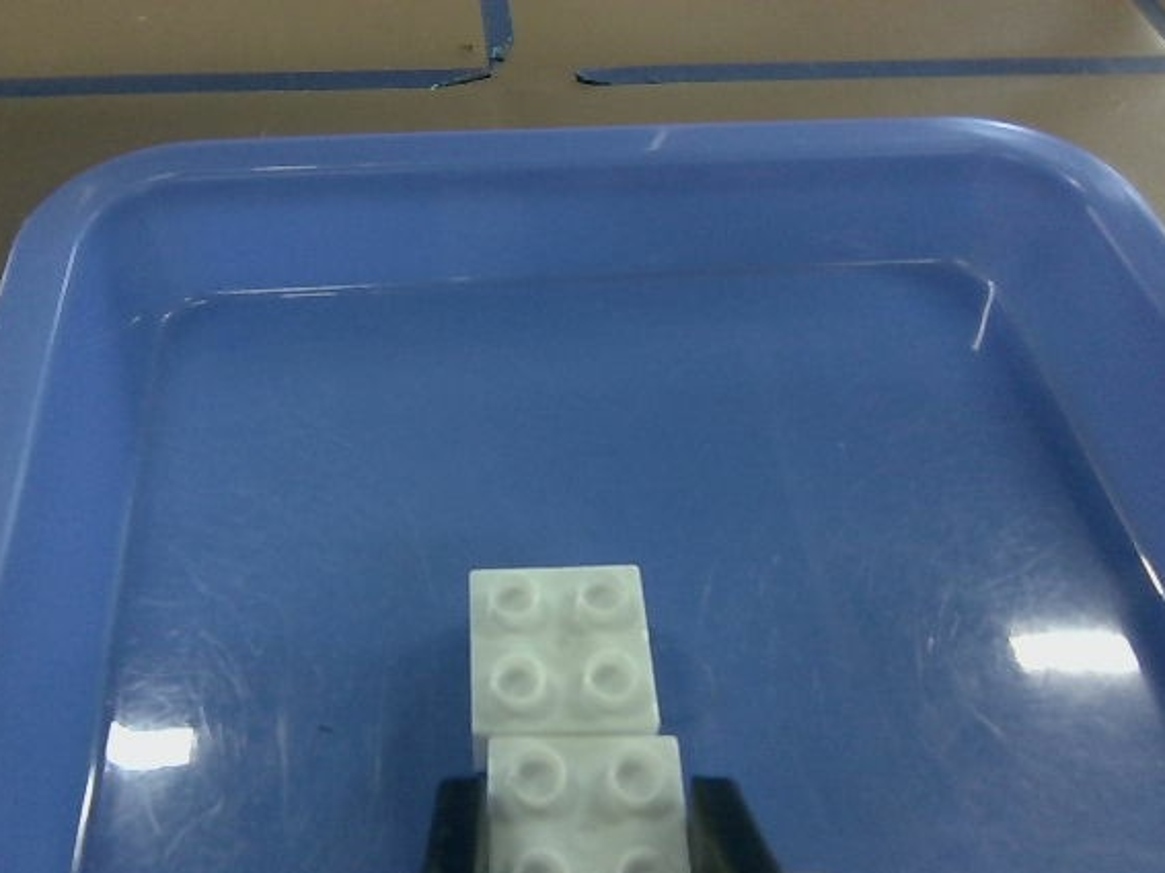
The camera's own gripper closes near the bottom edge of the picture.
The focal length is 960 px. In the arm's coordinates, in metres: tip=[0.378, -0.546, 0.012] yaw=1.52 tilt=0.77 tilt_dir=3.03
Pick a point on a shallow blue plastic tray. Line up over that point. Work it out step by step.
Shallow blue plastic tray: at (835, 374)
Where the gripper would land: (588, 836)
Offset right in the picture ~ 0.068 m
Offset up in the picture ~ 0.114 m
Picture right, in the arm's axes = (cos(yaw), sin(yaw)) = (cos(1.52), sin(1.52)) = (0.051, 0.999)
Picture up, in the arm's axes = (-sin(yaw), cos(yaw)) = (-0.999, 0.051)
Move = offset right * picture right + offset up * picture up = 0.068 * (0.051, 0.999) + 0.114 * (-0.999, 0.051) = (-0.110, 0.074) m
Target = tip + move = (0.378, -0.546) + (-0.110, 0.074) = (0.268, -0.472) m
Distance to move = sqrt((-0.110)**2 + 0.074**2) = 0.133 m
Lined up before the move (within 0.02 m)? 0.133 >= 0.02, so no
